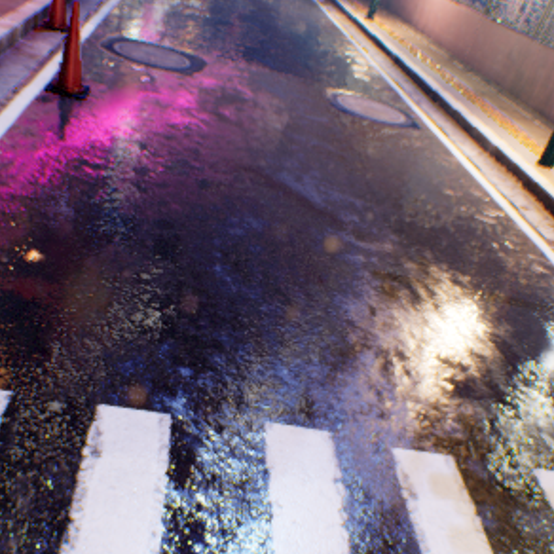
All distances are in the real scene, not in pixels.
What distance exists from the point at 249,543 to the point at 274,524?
0.49ft

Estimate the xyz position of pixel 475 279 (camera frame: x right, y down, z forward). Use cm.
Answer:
(161, 4, 506)

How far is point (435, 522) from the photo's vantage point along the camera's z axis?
270 centimetres

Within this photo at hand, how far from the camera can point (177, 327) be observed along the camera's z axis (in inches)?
134

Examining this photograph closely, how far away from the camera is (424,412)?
3.36 meters

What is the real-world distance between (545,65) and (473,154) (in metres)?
4.01

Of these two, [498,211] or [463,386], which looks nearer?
[463,386]

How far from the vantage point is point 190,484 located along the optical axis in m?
2.49

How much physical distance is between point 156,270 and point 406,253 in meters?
2.26

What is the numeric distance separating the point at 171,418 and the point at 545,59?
36.0ft

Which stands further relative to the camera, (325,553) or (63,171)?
(63,171)

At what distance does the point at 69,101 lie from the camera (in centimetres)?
605

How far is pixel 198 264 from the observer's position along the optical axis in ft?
13.3

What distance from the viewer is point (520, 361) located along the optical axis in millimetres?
4133

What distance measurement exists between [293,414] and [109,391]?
919mm

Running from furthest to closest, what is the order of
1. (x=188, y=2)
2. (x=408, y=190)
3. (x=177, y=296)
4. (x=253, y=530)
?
1. (x=188, y=2)
2. (x=408, y=190)
3. (x=177, y=296)
4. (x=253, y=530)

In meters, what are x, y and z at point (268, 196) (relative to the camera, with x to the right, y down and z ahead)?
(-0.09, -0.69, 5.37)

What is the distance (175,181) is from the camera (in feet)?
16.7

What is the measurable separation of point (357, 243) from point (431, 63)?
9.79 metres

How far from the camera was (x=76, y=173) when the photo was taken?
15.5ft

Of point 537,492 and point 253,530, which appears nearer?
point 253,530

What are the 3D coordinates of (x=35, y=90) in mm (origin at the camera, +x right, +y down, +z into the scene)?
(-2428, -1850, 6058)

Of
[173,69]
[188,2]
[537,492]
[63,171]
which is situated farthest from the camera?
[188,2]
